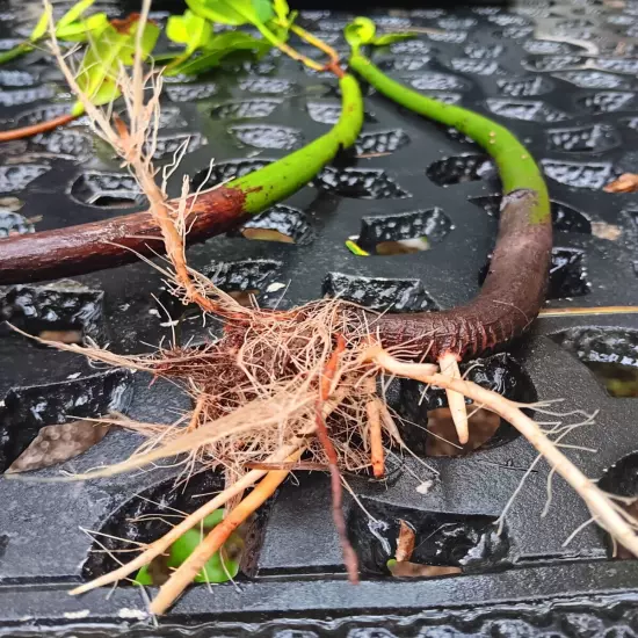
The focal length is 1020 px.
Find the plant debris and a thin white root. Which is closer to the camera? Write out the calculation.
Plant debris: at (58, 444), depth ≈ 25.9 cm
Thin white root: at (182, 527), depth ≈ 19.4 cm
Depths: 19.4 < 25.9
Closer to the camera: thin white root
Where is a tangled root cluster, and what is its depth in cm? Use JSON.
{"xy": [265, 391], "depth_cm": 21.0}
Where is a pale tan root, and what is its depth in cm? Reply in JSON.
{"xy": [217, 539], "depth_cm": 19.1}
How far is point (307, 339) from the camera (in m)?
0.218
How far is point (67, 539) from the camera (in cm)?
20.0
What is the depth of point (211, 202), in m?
0.256
